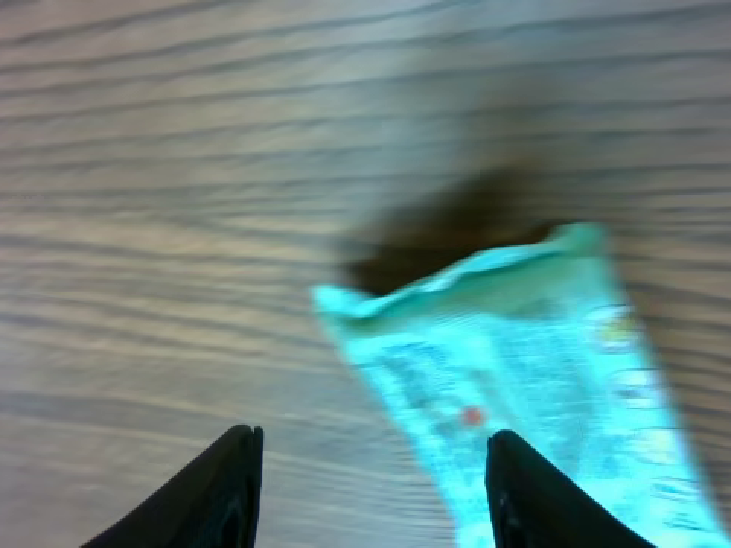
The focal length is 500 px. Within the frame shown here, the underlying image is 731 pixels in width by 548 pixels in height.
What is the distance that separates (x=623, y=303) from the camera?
0.140 metres

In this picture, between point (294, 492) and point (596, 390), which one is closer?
point (596, 390)

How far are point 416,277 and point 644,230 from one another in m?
0.064

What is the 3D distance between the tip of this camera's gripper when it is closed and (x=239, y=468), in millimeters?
26

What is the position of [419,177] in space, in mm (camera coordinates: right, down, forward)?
(15, -27, 139)

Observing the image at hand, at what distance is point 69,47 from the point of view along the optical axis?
0.145 metres

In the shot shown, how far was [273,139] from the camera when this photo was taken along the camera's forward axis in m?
0.143

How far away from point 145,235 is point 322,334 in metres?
0.066

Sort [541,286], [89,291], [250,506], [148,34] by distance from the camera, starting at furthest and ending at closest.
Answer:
[89,291] > [148,34] > [541,286] > [250,506]

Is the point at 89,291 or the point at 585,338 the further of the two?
the point at 89,291

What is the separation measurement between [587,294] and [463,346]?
0.108ft

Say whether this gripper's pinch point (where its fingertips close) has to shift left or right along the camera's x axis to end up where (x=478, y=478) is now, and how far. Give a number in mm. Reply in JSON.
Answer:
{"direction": "right", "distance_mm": 31}

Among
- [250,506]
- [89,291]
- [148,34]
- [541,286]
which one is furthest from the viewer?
[89,291]

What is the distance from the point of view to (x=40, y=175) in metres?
0.161

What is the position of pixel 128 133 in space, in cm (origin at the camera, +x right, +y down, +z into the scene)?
(-7.2, -4.3, 15.0)

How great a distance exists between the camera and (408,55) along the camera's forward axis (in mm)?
128

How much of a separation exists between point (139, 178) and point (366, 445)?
0.380 feet

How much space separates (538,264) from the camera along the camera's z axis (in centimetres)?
11.8

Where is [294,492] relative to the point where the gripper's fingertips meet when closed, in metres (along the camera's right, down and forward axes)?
(-0.029, 0.048, 0.093)

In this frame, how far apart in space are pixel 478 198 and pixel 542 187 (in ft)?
0.057

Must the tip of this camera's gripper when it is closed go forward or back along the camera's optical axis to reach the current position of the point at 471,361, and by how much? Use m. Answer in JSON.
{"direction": "forward", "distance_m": 0.034}

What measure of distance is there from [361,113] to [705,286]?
10.7cm

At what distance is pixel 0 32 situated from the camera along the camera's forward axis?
147 millimetres

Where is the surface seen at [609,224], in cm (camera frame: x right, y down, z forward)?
(6.7, -1.4, 13.3)

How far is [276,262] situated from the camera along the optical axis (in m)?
0.156

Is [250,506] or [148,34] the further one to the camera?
[148,34]

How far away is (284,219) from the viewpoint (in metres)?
0.151
